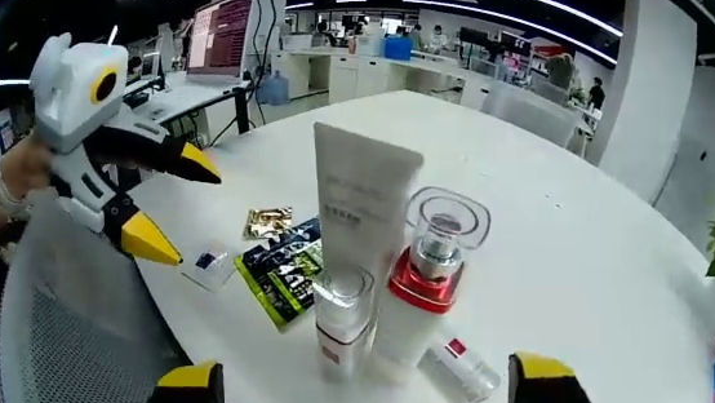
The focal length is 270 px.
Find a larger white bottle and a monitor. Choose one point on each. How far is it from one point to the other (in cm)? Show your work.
Larger white bottle: at (451, 222), depth ~ 11.6 cm
Monitor: at (221, 31), depth ~ 44.2 cm
Offset across the image ~ 63.4 cm
Depth offset = 44.2 - 11.6 = 32.6 cm
Straight-line distance = sqrt(offset across the image**2 + depth offset**2) = sqrt(63.4**2 + 32.6**2) = 71.3 cm
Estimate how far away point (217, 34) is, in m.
0.452
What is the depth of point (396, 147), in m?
0.112
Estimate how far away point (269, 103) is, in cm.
302.8
